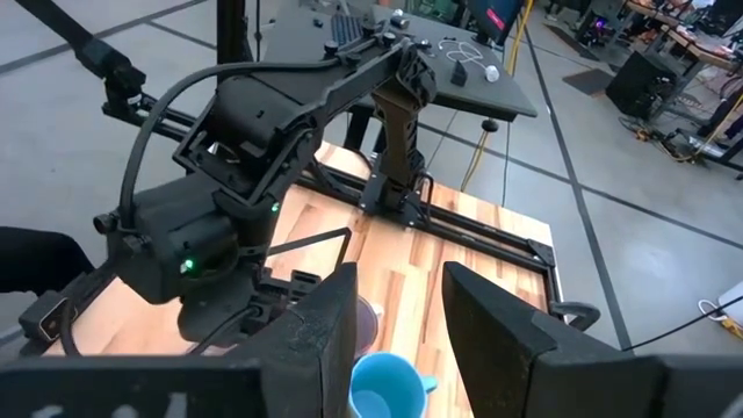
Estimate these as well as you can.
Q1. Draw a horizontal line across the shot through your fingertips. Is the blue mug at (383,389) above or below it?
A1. below

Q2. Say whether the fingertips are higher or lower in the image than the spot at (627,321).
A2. higher

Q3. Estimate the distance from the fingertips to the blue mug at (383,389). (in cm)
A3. about 39.0 cm

